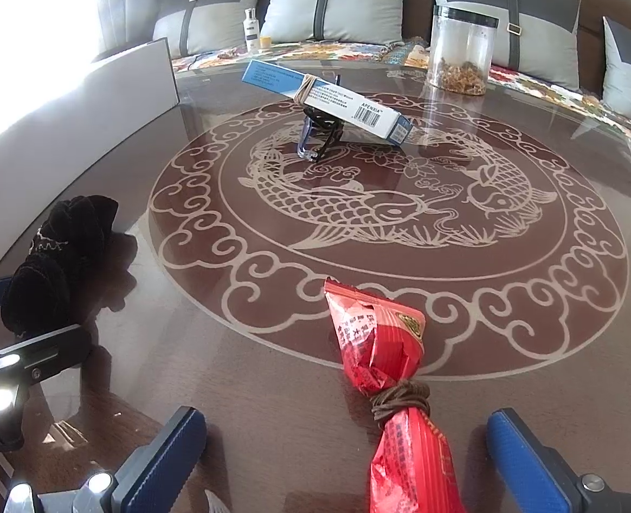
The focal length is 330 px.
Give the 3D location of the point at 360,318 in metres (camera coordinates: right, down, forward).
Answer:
(0.015, 0.020, 0.107)

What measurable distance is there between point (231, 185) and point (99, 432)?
6.69 inches

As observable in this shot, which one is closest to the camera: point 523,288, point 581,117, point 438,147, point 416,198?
point 523,288

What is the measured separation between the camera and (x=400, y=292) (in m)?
0.146

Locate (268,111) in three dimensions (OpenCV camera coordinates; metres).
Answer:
(-0.050, -0.151, 0.322)

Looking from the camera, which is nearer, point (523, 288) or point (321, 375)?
point (321, 375)

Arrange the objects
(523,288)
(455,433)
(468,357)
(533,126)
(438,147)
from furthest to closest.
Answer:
1. (533,126)
2. (438,147)
3. (523,288)
4. (468,357)
5. (455,433)

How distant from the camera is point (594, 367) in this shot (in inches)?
4.22

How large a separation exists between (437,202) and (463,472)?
15.2 cm

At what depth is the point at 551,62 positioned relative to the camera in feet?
2.648

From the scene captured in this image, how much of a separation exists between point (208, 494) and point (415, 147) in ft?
0.843

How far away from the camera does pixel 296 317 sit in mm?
140

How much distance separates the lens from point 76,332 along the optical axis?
0.125m

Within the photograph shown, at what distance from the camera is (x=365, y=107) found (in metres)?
0.215

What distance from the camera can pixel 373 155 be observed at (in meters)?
0.237

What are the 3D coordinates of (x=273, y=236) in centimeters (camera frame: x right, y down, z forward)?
(-2.2, -1.1, 17.9)

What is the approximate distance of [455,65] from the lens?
1.177 feet

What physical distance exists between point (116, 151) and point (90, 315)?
240 mm

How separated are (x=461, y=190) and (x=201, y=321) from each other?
6.88 inches

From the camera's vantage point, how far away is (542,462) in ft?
0.197

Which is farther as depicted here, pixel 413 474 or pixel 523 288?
pixel 523 288

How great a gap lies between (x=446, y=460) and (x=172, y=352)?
0.381ft
